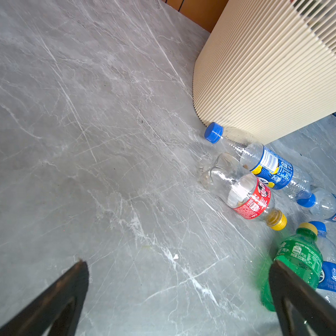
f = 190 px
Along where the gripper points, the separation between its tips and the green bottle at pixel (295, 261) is 130 mm.
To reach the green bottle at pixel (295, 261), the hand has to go right.
